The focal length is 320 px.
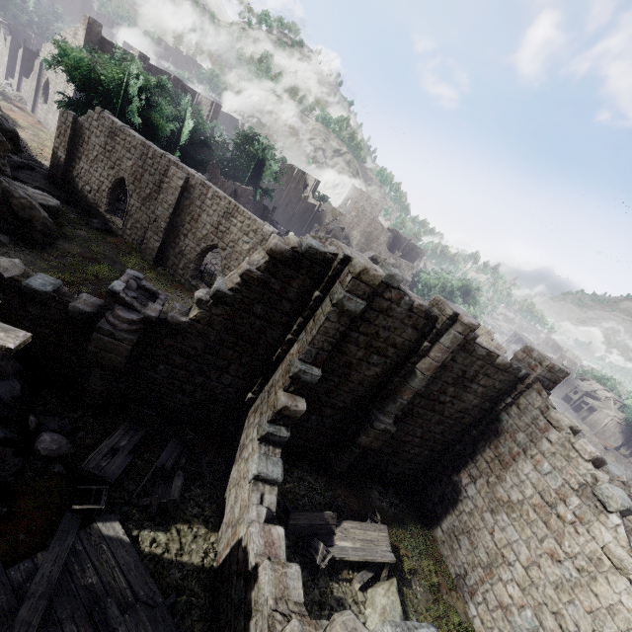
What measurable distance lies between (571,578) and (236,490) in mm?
9978

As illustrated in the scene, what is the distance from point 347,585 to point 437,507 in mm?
5939

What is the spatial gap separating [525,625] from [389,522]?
15.5 ft

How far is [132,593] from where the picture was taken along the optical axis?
6.66 m

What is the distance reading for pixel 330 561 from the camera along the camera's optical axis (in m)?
9.90

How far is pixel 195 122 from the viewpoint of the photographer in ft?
115

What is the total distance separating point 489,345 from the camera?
33.3 m

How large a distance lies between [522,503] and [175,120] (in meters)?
42.4

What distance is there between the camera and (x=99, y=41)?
32.6m

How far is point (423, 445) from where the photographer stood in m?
13.7

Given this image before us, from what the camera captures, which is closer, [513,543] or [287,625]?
[287,625]

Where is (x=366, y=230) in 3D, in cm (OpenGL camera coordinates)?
(1216, 2043, -7556)

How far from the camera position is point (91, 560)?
6.75 m

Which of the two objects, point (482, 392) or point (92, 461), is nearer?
point (92, 461)

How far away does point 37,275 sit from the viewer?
8781mm

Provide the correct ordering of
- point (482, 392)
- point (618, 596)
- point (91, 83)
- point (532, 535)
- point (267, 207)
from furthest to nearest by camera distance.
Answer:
point (267, 207)
point (91, 83)
point (482, 392)
point (532, 535)
point (618, 596)

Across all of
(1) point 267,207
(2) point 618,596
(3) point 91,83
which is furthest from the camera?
(1) point 267,207

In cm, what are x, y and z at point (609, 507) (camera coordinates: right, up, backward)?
(835, -543, -898)

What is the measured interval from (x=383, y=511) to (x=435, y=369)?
6.48 m

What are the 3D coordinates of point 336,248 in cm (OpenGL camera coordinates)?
(61, 205, -958)

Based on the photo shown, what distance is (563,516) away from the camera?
984cm

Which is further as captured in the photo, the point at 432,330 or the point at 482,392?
the point at 482,392

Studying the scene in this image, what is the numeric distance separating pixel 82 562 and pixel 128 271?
713 cm
